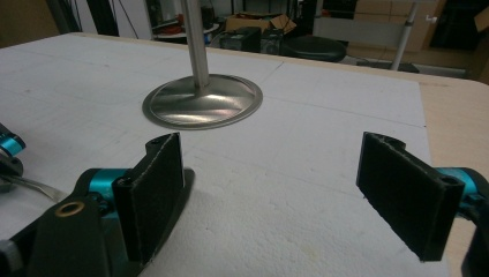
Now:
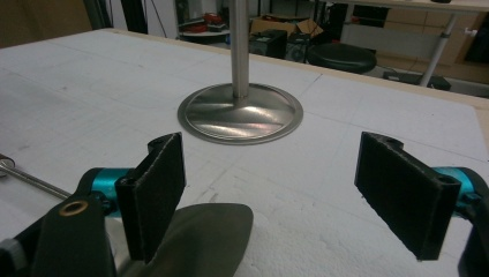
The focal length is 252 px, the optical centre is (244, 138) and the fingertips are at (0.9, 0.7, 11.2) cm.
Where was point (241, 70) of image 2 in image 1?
[200, 62]
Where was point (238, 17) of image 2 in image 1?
[190, 13]
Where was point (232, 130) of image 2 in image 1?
[193, 117]
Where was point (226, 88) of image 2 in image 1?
[189, 79]
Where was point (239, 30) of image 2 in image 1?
[193, 22]
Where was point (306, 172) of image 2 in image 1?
[261, 148]
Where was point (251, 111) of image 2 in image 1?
[212, 98]
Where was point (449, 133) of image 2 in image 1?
[394, 106]
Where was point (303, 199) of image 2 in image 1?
[257, 170]
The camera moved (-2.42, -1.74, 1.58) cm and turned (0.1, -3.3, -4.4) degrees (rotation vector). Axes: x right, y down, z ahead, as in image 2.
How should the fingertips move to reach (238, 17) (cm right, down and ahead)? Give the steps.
Same point in image 1: (190, 13)
Lens distortion: small
With the camera's turn undone = (190, 13) rotated by (-0.1, 3.3, 4.4) degrees = (215, 12)
Disparity in x = 215 − 238 = -23 px
Pixels from centre = 215 − 244 = -29 px
Depth = (focal length × move right − pixels from centre × move ahead) / disparity = (252 × (-2.42) − (-29) × 1.58) / (-23) = (-609.84 − (-45.82)) / (-23) = -564.02 / (-23) = 24.5 cm
Right of the camera = (x − centre x) × depth / focal length = (238 − 244) × 24.5 / 252 = -0.6 cm
Down from the camera = (y − centre y) × depth / focal length = (17 − 138) × 24.5 / 252 = -11.8 cm
From the fingertips = (right, down, depth) − fingertips = (-0.6, -11.8, 24.5) − (0.9, 0.7, 11.2) = (-1.5, -12.5, 13.3) cm
If I closed now, would that point be between the fingertips? no
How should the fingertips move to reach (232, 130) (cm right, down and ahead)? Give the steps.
Same point in image 1: (193, 117)
Lens distortion: small
With the camera's turn undone = (193, 117) rotated by (-0.1, 3.3, 4.4) degrees = (210, 114)
Disparity in x = 210 − 232 = -22 px
Pixels from centre = 210 − 244 = -34 px
Depth = (focal length × move right − pixels from centre × move ahead) / disparity = (252 × (-2.42) − (-34) × 1.58) / (-22) = (-609.84 − (-53.72)) / (-22) = -556.12 / (-22) = 25.3 cm
Right of the camera = (x − centre x) × depth / focal length = (232 − 244) × 25.3 / 252 = -1.2 cm
Down from the camera = (y − centre y) × depth / focal length = (130 − 138) × 25.3 / 252 = -0.8 cm
From the fingertips = (right, down, depth) − fingertips = (-1.2, -0.8, 25.3) − (0.9, 0.7, 11.2) = (-2.1, -1.5, 14.1) cm
If I closed now, would that point be between the fingertips? no
